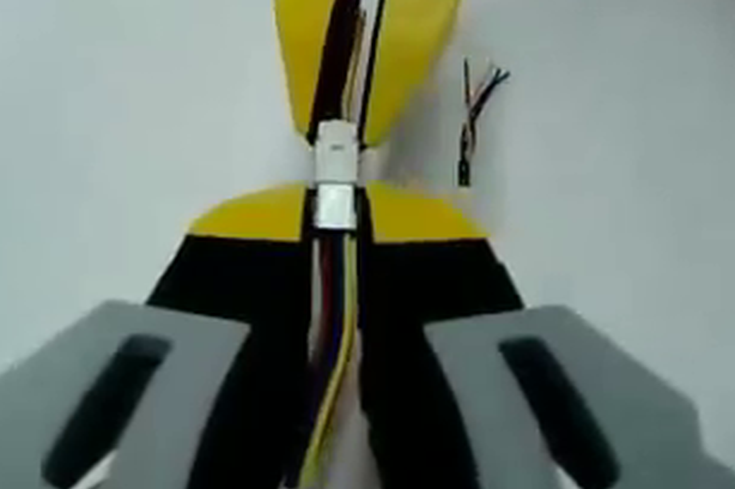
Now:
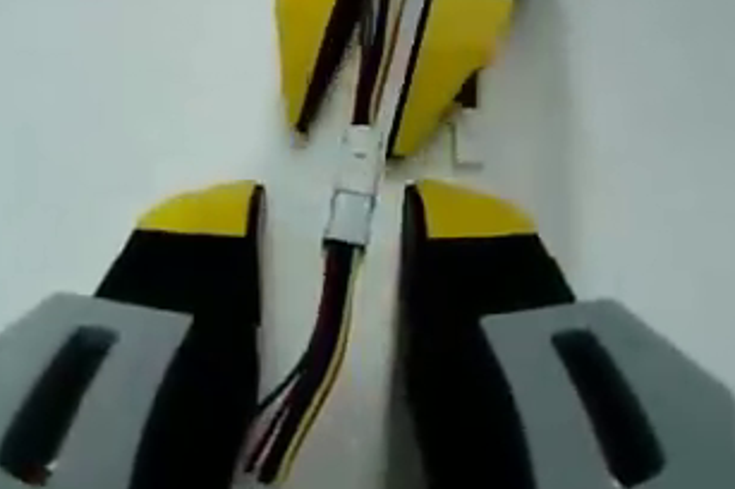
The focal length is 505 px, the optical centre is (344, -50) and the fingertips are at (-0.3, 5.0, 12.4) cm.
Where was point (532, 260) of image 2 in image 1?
[481, 266]
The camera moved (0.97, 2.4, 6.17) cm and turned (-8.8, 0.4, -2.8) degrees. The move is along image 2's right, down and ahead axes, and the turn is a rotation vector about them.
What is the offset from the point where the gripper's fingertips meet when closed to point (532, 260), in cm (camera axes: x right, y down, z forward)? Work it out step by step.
Match in image 1: (481, 266)
Lens distortion: too large to triangulate
Estimated depth ≈ 7.0 cm
Right of the camera ≈ 3.2 cm
Down from the camera ≈ 5.3 cm
Offset = (right, down, depth) - fingertips = (3.2, 5.3, 7.0) - (-0.3, 5.0, 12.4) = (3.5, 0.3, -5.4) cm
Between the fingers? no
